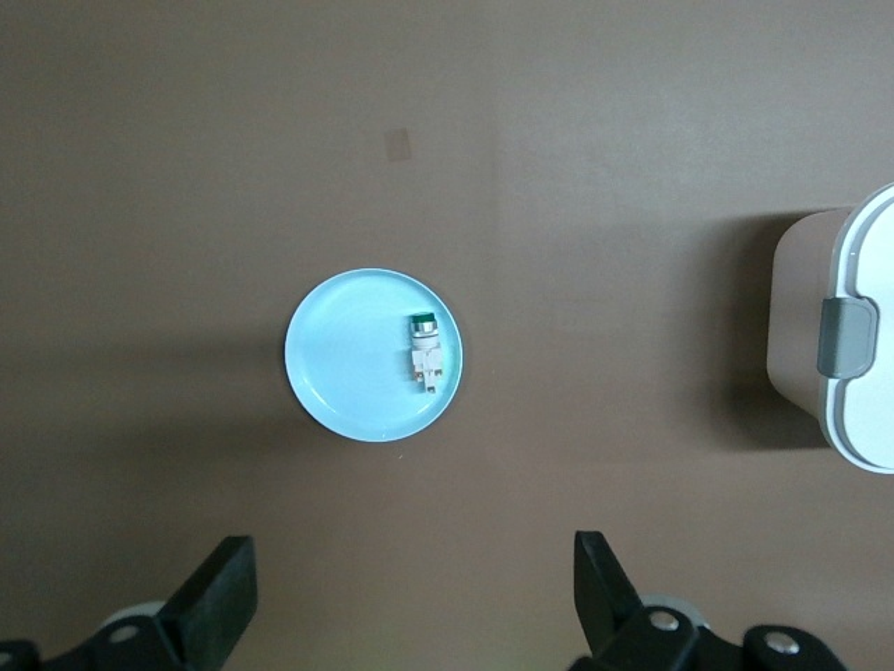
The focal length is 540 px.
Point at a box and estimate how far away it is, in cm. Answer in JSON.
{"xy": [866, 350], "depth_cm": 42.1}
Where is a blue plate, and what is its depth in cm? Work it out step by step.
Pixel: (342, 378)
Endpoints: (284, 355), (463, 355)
Size in the image = 463 - 284 = 179 px
Actual size ≈ 18.9 cm
Distance = focal length * actual size / size in the image = 540 * 18.9 / 179 = 57.0 cm
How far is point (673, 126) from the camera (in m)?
0.536
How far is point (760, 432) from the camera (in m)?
0.597
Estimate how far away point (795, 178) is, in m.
0.545
